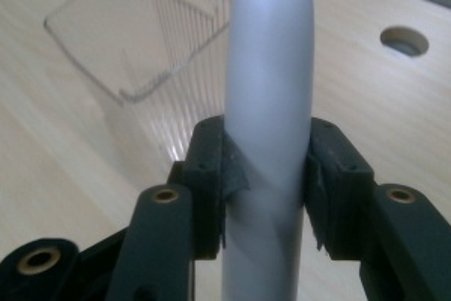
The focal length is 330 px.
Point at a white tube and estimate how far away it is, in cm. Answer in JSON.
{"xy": [269, 65], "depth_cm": 8.4}
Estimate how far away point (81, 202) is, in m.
0.256
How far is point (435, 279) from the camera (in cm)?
4.8
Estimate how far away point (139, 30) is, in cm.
27.7
